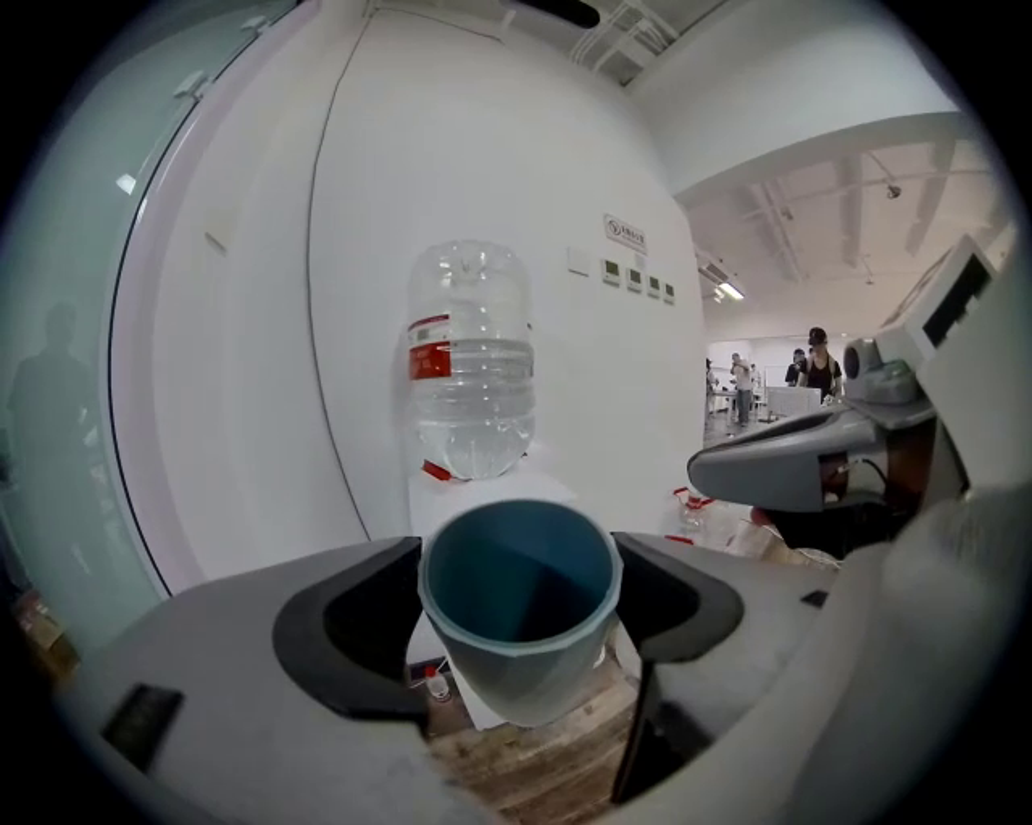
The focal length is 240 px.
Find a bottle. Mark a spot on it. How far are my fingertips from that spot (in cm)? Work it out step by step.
Where the fingertips would meet: at (534, 524), depth ≈ 11.0 cm
Bottle: at (471, 356), depth ≈ 38.9 cm
Ahead = object depth - fingertip depth = 38.9 - 11.0 = 27.9 cm
Right of the fingertips ≈ -8.4 cm
Down from the fingertips ≈ -14.5 cm
Distance = sqrt(ahead^2 + right^2 + down^2) = sqrt(27.9^2 + (-8.4)^2 + (-14.5)^2) = 32.5 cm
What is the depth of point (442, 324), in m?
0.375
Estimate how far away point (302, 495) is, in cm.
45.8
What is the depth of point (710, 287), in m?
3.731
